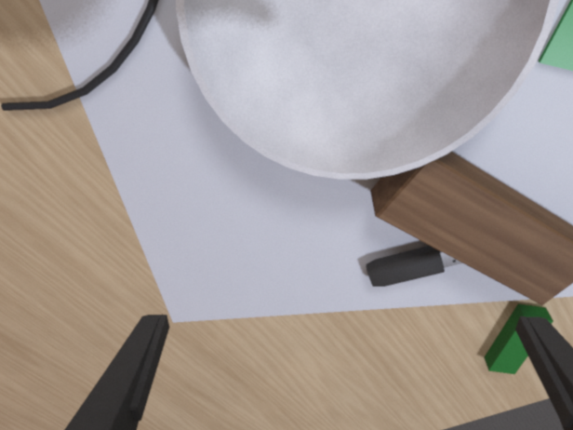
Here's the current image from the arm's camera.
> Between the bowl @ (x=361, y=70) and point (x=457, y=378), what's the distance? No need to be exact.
10 inches
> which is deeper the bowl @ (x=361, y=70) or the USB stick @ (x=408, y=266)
the USB stick
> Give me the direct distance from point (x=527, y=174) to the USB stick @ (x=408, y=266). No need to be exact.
3 inches
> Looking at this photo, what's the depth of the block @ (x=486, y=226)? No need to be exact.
9 inches
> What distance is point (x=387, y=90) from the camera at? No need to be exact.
8 inches
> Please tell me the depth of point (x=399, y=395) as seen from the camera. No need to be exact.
14 inches
